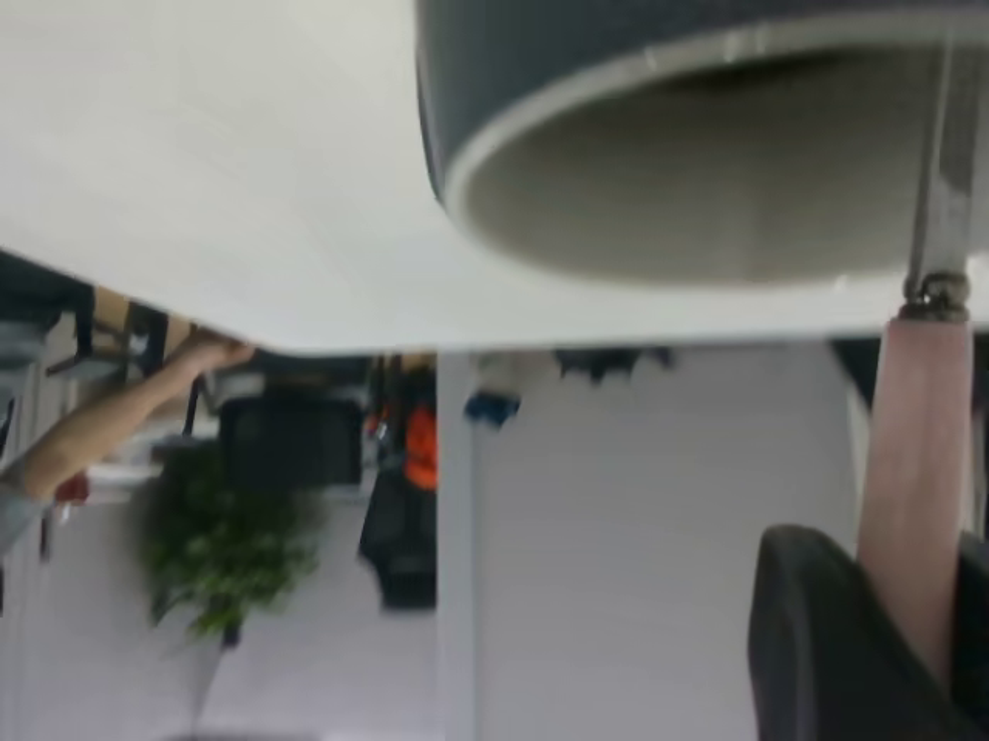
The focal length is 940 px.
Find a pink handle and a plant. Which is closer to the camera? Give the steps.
Pink handle: at (912, 448), depth ≈ 11.5 cm
Plant: at (234, 541), depth ≈ 377.7 cm
Comparison: 11.5 < 377.7
Answer: pink handle
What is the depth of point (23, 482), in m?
1.398
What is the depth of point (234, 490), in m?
2.965
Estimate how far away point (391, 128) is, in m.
0.310
